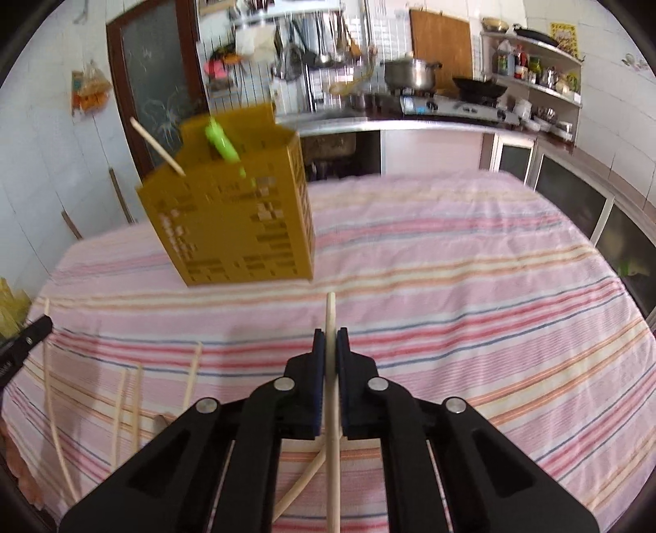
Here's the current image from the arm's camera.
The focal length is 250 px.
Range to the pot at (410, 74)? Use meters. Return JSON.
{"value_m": 0.810}

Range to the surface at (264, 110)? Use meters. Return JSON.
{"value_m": 0.206}

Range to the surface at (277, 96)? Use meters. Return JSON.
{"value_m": 1.094}

